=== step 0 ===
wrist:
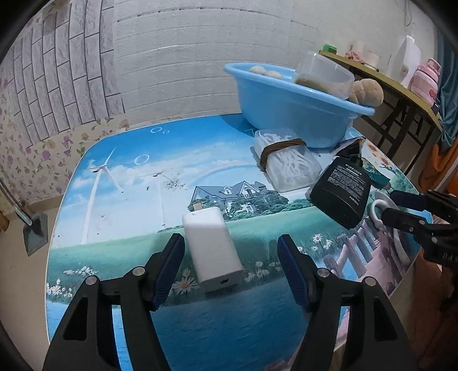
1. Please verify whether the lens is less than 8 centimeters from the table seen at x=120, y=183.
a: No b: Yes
a
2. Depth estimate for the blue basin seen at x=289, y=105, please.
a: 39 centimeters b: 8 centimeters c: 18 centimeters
c
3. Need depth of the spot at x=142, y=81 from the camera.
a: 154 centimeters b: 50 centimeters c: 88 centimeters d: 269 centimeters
b
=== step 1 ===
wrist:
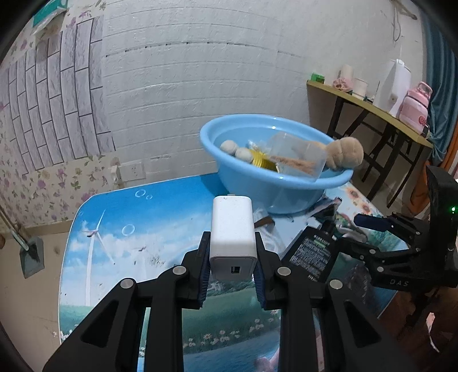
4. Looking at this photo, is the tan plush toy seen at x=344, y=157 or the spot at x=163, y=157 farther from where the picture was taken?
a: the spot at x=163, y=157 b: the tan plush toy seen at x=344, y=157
a
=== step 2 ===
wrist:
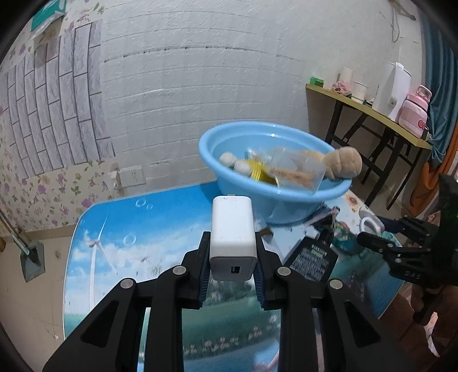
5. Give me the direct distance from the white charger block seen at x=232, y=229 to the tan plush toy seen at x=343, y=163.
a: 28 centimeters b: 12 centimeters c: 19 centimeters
c
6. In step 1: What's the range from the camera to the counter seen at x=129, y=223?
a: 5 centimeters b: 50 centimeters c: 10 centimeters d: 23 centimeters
d
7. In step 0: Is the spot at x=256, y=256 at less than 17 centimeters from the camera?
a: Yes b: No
a
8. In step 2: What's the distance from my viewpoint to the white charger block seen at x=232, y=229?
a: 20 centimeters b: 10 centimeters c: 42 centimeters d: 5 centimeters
b
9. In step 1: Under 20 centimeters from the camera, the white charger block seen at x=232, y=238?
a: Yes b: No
a
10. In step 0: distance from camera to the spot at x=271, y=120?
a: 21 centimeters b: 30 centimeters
a
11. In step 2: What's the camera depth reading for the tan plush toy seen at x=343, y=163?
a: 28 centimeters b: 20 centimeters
b
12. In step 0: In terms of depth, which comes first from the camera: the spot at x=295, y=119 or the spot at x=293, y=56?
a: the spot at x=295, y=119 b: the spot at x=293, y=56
a
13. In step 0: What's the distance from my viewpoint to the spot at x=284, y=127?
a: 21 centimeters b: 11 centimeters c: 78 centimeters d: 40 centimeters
a
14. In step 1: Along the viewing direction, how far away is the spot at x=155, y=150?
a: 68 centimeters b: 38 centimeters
a
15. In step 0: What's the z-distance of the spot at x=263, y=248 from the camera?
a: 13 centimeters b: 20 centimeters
a
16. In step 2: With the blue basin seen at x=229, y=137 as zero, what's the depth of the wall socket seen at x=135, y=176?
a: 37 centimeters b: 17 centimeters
a
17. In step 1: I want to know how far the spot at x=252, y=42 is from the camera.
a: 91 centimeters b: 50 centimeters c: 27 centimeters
b
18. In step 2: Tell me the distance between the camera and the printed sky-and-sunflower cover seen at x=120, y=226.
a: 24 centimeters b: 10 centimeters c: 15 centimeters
a
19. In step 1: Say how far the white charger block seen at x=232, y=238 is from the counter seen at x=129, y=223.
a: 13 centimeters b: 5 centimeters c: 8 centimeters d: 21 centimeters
d
